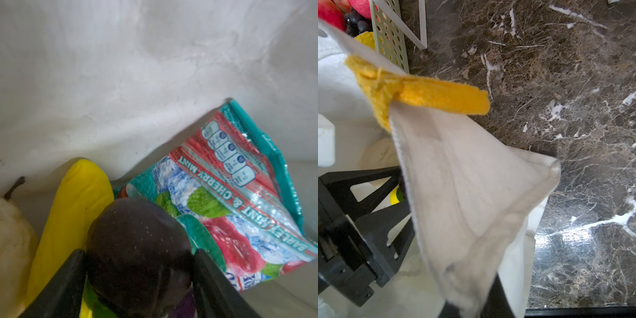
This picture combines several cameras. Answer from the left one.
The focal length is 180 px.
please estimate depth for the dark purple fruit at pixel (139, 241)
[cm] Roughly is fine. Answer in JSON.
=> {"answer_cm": 8}
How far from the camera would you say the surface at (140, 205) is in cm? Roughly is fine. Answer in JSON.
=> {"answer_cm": 9}
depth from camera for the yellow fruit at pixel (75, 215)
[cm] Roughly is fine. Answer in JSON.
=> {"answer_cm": 9}
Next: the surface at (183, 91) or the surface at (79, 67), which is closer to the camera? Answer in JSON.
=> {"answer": "surface at (79, 67)"}
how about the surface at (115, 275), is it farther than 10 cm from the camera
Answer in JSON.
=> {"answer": false}
